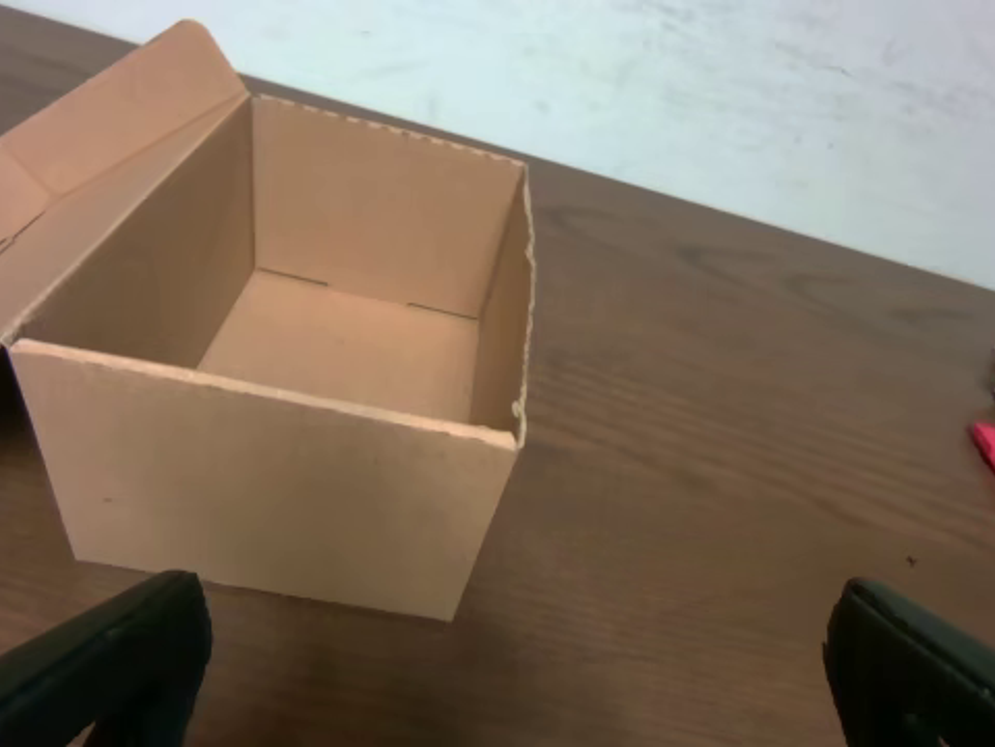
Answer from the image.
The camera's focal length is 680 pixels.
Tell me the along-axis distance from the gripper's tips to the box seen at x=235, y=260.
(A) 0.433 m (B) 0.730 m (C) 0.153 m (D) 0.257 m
(D) 0.257 m
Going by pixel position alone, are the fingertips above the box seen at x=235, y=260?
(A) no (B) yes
(A) no
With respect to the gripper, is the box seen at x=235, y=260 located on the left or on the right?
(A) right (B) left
(B) left
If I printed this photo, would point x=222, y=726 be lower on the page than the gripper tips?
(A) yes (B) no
(A) yes
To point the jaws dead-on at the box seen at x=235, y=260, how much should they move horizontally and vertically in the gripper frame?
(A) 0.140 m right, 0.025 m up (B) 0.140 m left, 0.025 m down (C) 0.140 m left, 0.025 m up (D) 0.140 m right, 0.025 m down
(B) 0.140 m left, 0.025 m down
